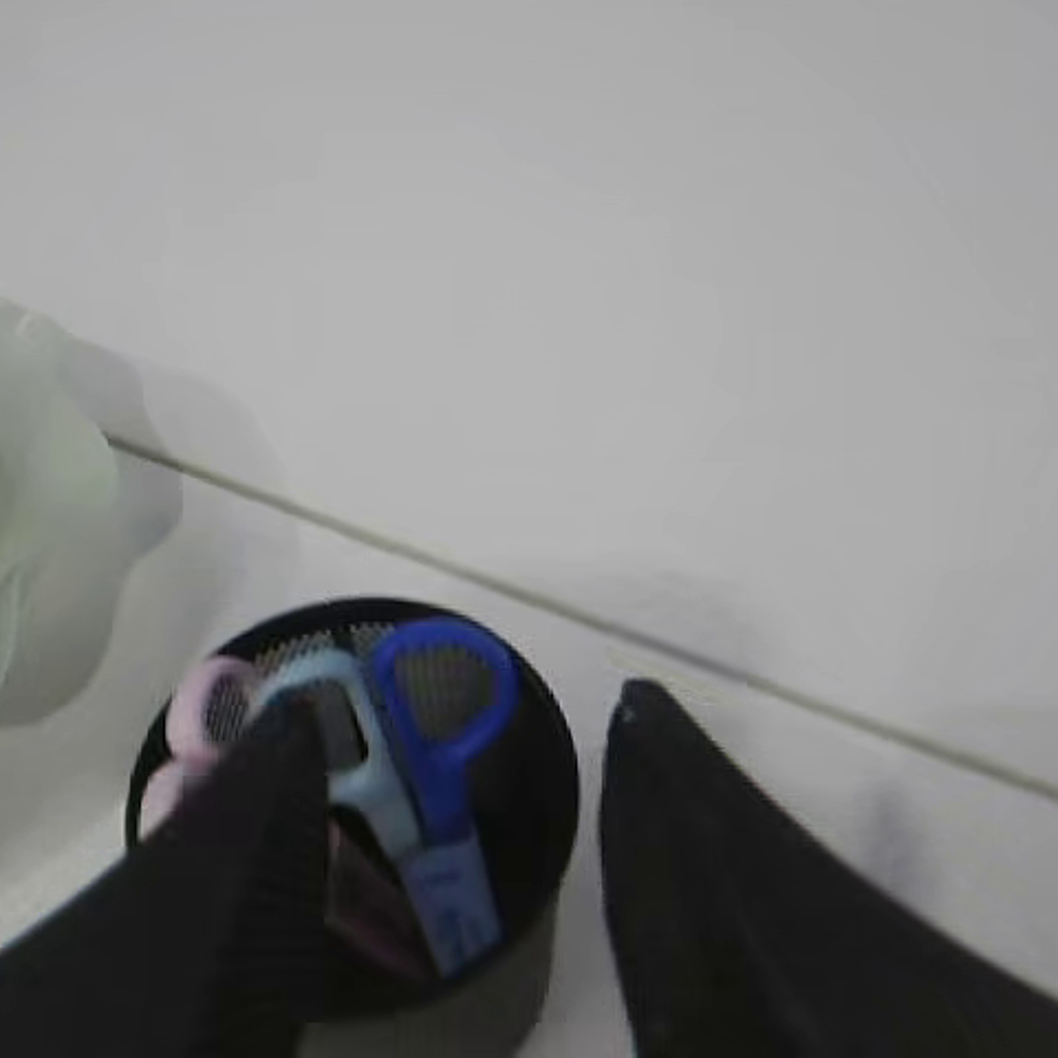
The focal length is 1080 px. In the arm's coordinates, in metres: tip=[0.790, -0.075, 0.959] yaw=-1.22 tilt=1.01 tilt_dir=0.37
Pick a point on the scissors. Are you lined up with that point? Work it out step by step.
Scissors: at (424, 759)
Going straight down, the gripper lands at: (467, 902)
Gap right in the image ~ -0.008 m
Gap up in the image ~ 0.023 m
Image right, in the arm's axes = (cos(yaw), sin(yaw)) = (cos(-1.22), sin(-1.22)) = (0.344, -0.939)
Image up, in the arm's axes = (-sin(yaw), cos(yaw)) = (0.939, 0.344)
Move = gap right * image right + gap up * image up = -0.008 * (0.344, -0.939) + 0.023 * (0.939, 0.344) = (0.019, 0.015) m
Goal = tip + move = (0.790, -0.075) + (0.019, 0.015) = (0.809, -0.060) m
Distance to move = sqrt(0.019**2 + 0.015**2) = 0.024 m
Lined up (within 0.02 m)? 0.024 >= 0.02, so no
